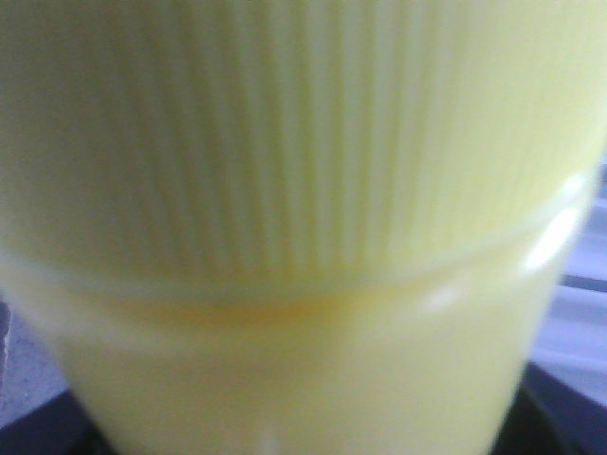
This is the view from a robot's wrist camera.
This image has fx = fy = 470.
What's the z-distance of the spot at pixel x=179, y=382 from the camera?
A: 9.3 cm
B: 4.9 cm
A
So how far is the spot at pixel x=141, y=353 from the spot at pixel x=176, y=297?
1.3 cm
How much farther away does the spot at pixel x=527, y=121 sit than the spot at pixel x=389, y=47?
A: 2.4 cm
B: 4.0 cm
B
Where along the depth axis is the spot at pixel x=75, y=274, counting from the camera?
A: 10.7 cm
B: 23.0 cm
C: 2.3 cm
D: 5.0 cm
A
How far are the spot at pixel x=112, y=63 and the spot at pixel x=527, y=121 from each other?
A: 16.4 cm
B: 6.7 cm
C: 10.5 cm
C
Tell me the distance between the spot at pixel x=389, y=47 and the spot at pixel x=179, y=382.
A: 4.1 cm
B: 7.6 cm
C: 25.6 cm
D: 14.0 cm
B
